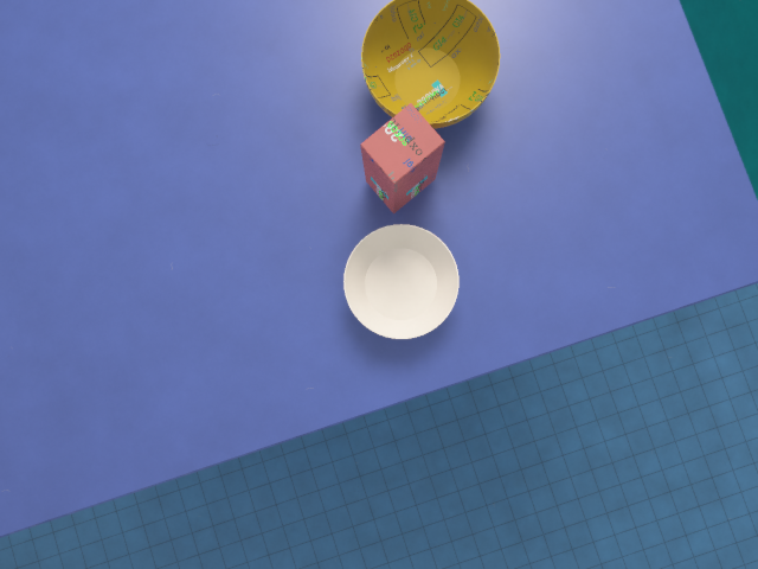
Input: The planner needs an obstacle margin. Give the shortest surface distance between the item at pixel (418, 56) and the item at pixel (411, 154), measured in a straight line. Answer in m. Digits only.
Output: 0.007
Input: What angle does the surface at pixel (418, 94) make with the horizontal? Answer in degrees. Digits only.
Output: 0
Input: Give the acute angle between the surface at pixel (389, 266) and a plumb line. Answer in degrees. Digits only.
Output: 90
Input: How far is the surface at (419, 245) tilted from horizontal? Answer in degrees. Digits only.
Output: 56
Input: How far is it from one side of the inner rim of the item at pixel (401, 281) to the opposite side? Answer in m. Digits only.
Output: 0.112
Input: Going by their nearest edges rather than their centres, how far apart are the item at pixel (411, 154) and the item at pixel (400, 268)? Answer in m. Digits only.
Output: 0.018
